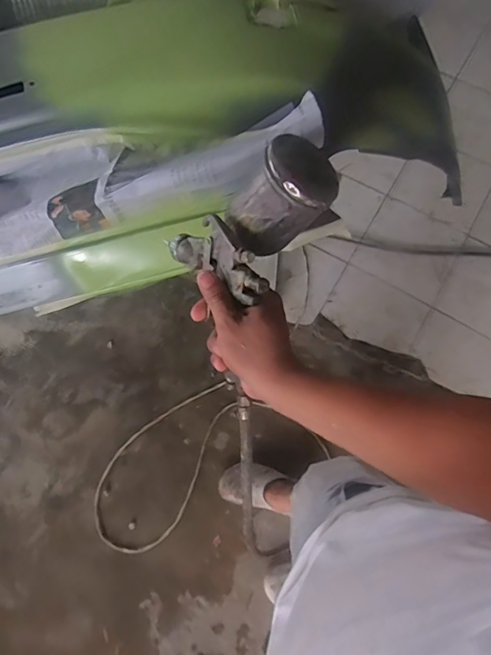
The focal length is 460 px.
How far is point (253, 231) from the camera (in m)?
0.369
